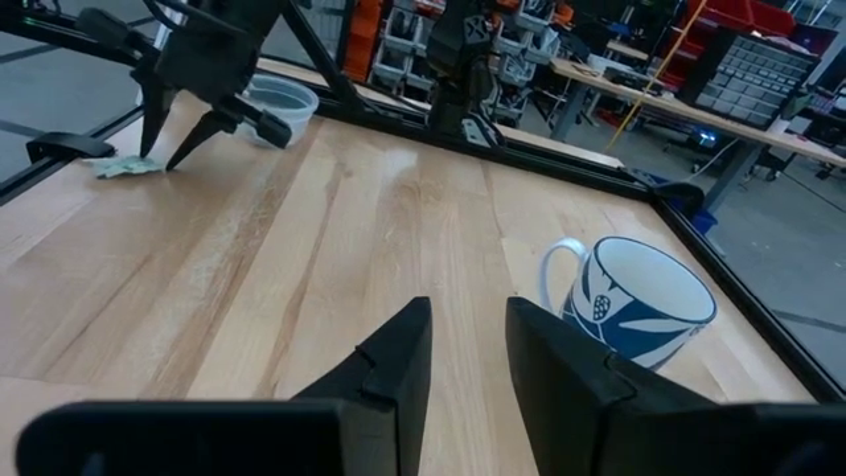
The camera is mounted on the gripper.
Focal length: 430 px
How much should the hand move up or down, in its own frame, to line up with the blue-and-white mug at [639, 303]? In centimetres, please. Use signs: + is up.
-7.0

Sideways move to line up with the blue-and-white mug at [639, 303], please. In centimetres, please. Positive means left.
-11.8

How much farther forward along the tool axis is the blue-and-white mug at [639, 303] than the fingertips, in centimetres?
13.0

